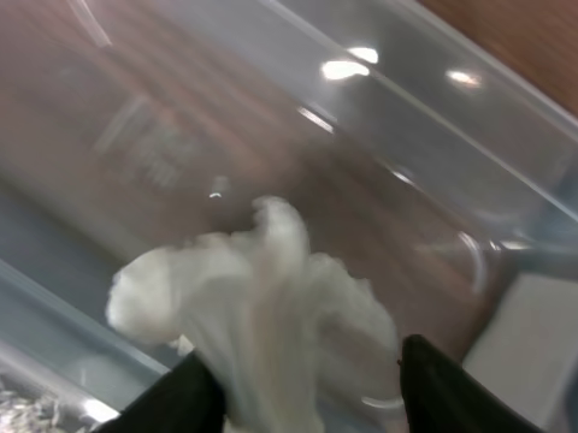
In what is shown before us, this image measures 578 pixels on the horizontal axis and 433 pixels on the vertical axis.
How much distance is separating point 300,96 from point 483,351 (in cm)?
15.2

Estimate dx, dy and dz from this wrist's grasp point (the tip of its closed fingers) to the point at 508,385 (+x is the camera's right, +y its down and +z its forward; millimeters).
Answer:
(84, 34, 56)

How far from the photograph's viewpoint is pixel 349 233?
0.198m

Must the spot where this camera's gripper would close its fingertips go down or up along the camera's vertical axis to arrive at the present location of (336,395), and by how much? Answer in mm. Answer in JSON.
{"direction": "down", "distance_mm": 54}

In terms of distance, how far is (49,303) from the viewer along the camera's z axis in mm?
187

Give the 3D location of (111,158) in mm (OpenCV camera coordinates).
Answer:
(-86, -28, 194)

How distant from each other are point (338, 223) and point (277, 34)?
0.102 metres

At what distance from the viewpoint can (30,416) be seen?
7.09 inches

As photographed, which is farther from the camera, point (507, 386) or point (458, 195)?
point (458, 195)

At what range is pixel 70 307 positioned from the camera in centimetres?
18.7

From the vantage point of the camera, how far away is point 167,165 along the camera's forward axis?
0.195 meters

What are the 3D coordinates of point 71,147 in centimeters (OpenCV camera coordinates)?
(-10.4, -3.3, 19.4)

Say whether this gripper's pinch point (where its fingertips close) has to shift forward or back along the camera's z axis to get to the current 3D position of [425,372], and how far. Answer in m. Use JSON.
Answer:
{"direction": "back", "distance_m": 0.022}

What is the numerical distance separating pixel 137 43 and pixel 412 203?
0.161 m

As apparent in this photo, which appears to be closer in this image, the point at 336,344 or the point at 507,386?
the point at 507,386

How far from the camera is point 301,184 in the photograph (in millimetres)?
198

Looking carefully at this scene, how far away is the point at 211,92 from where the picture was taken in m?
0.199

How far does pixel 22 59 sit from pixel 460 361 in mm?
264

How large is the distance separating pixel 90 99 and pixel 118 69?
0.020m

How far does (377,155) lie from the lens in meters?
0.201

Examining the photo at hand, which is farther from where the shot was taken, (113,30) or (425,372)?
(113,30)

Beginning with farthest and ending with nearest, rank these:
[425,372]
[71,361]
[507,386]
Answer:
[71,361], [507,386], [425,372]

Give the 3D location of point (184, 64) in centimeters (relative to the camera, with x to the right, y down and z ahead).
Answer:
(-5.2, -7.7, 20.0)

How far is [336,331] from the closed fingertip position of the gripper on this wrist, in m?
0.103

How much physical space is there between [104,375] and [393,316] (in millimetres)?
141

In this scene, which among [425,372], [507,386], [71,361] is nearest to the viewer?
[425,372]

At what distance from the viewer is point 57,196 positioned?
0.628ft
